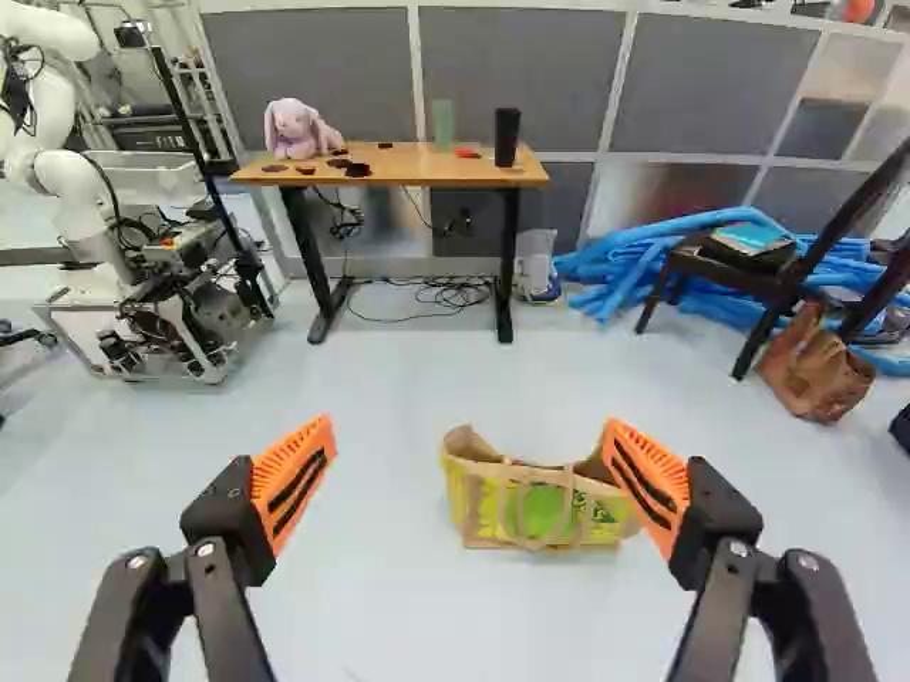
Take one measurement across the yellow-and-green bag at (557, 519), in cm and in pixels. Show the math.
Real span ≈ 47.1 cm
Opposite edges: (444, 477), (619, 543)
Span in pixels = √((619 - 444)² + (543 - 477)²) = 187 px
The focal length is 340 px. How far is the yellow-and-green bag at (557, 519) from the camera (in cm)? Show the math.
Distance from the camera = focal length × real span / span in pixels = 340 × 47.1 / 187 = 85.6 cm
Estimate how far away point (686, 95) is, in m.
1.41
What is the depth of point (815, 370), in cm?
120.8
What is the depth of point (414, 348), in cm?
152.5
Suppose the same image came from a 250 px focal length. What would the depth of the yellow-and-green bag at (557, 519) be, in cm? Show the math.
Distance from the camera = focal length × real span / span in pixels = 250 × 47.1 / 187 = 63.0 cm
